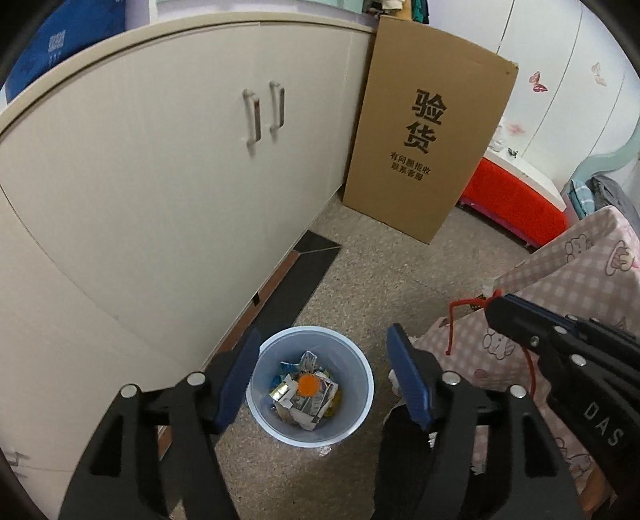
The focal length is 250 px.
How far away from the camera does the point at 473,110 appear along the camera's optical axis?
0.52 meters

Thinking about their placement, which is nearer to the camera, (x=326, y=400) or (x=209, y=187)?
(x=209, y=187)

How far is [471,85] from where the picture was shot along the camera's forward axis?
46.0 cm

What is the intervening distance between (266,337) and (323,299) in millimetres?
225

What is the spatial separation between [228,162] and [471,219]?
1.24 metres

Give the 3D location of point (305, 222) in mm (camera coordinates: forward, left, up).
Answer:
(847, 57, 157)

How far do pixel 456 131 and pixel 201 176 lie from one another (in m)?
0.73

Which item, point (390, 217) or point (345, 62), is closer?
point (345, 62)

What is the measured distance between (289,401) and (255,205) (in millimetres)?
470

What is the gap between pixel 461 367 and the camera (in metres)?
0.33

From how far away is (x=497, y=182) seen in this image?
3.043 ft

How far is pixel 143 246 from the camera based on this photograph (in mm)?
263

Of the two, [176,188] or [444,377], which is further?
[176,188]

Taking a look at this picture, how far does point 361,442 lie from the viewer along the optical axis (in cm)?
56.0

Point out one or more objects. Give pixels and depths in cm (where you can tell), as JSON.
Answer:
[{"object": "orange bottle cap", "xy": [309, 385]}, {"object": "red string", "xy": [451, 322]}, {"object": "pink checked bedspread", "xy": [580, 272]}, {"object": "pale blue trash bin", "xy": [362, 408], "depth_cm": 40.6}, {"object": "tall cardboard box", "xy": [428, 128], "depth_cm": 64.3}, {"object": "dark floor mat", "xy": [304, 268], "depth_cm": 86.5}]

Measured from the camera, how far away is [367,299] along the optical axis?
82.2 cm

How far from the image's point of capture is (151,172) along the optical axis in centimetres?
22.4

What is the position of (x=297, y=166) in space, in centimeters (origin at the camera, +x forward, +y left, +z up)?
(57.8, 6.2, 25.3)
